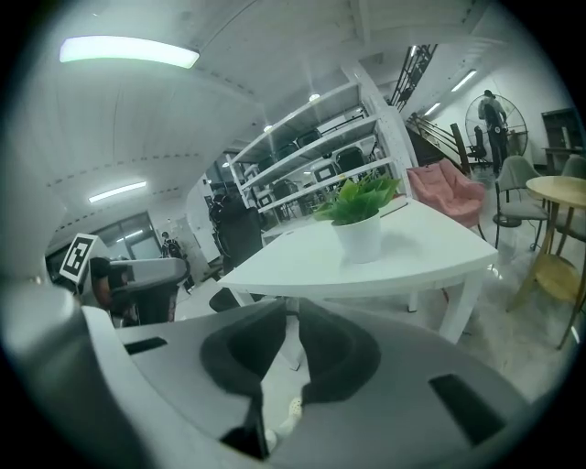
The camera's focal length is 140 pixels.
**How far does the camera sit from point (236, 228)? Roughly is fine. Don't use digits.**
One hundred twenty-one centimetres.

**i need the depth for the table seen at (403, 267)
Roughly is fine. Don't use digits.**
Twenty-one centimetres.

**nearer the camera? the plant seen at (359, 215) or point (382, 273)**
Point (382, 273).

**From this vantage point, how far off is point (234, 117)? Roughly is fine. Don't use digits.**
One hundred ninety-eight centimetres.

